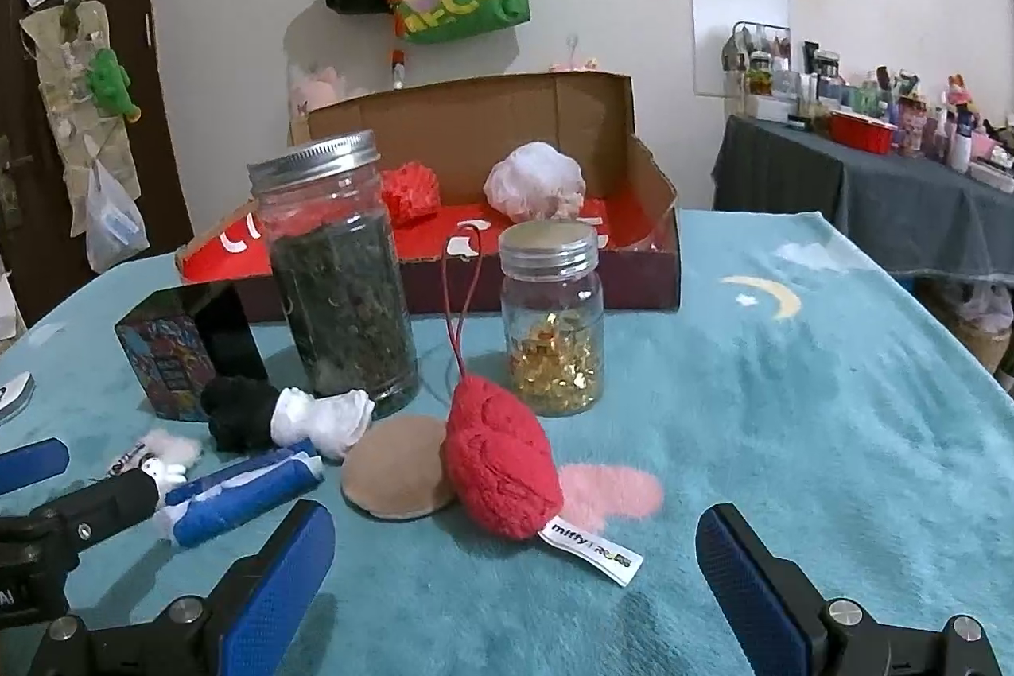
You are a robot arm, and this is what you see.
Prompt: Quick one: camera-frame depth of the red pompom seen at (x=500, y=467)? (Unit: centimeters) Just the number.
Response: 14.9

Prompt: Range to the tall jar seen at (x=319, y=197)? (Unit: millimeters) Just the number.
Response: 168

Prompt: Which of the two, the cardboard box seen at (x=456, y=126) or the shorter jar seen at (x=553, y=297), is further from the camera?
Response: cardboard box

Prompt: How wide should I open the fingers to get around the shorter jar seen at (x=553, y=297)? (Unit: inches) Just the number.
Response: 1.7

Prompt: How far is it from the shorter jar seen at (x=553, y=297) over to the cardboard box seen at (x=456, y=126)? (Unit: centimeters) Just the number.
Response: 36.7

